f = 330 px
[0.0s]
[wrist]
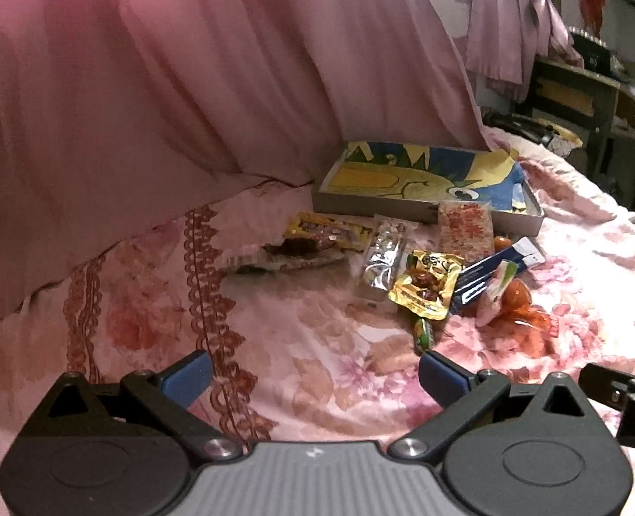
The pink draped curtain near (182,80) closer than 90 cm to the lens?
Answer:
yes
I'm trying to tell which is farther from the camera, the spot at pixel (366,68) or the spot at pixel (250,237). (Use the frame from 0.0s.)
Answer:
It's the spot at pixel (366,68).
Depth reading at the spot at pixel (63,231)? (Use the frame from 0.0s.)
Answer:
Maybe 42.7 cm.
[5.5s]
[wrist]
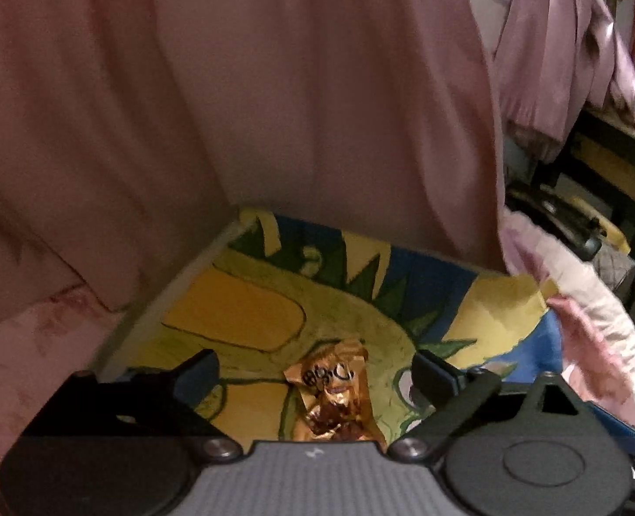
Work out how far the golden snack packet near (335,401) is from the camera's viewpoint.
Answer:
The golden snack packet near (335,401) sits about 21.1 cm away.
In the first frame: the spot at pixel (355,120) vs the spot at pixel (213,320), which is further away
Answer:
The spot at pixel (355,120) is the farther one.
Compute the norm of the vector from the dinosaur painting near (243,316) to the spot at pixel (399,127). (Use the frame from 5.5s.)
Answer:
Just about 23.5 cm.
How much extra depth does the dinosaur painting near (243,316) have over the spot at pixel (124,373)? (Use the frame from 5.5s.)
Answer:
My estimate is 7.1 cm.
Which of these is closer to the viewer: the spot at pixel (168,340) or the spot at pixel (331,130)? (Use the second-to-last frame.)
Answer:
The spot at pixel (168,340), I think.
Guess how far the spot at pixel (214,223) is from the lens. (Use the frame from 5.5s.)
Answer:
Approximately 35.5 cm.
